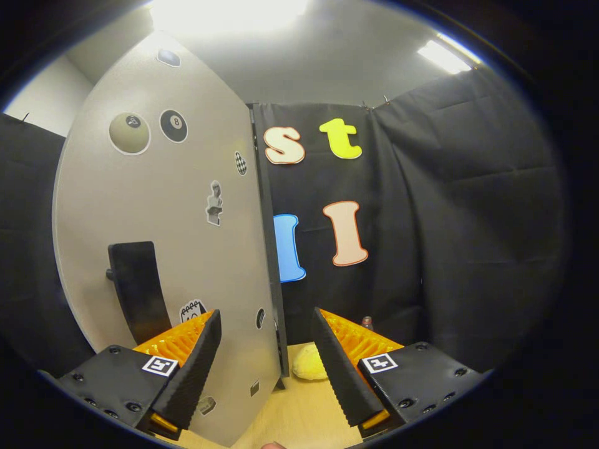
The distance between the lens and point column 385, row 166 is 0.968 meters.
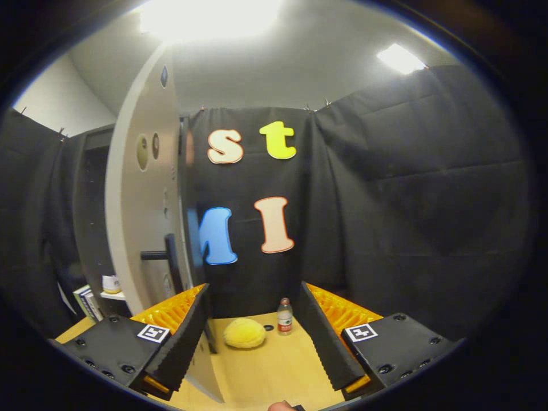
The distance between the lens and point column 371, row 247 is 0.777 meters.
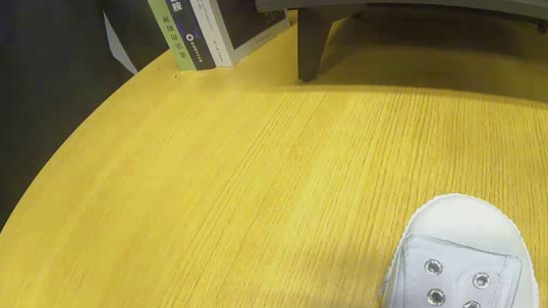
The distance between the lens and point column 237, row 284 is 0.206 meters.
